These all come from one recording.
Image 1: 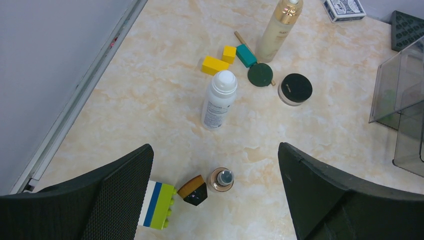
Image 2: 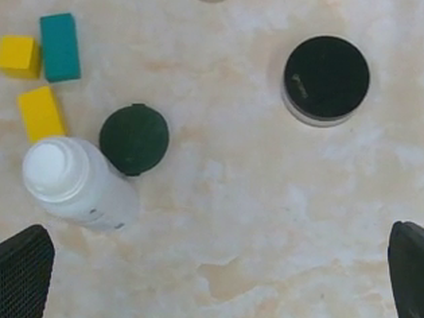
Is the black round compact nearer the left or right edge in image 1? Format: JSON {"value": "right"}
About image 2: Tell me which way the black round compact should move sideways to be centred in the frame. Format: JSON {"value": "left"}
